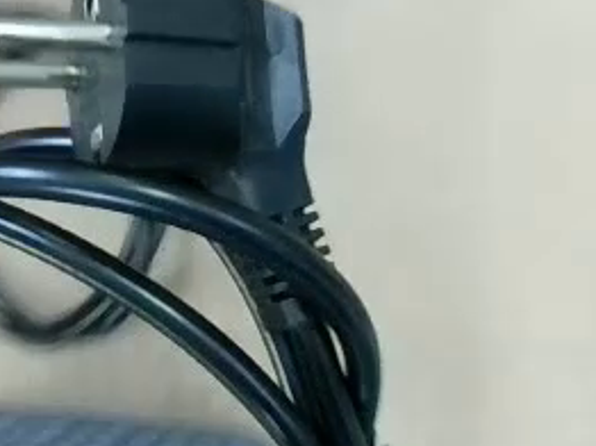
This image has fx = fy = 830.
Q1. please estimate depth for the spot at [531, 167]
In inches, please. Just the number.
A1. 12.6

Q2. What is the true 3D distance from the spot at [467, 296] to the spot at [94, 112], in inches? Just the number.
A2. 9.5

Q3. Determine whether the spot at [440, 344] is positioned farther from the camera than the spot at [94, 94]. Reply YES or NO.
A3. YES.

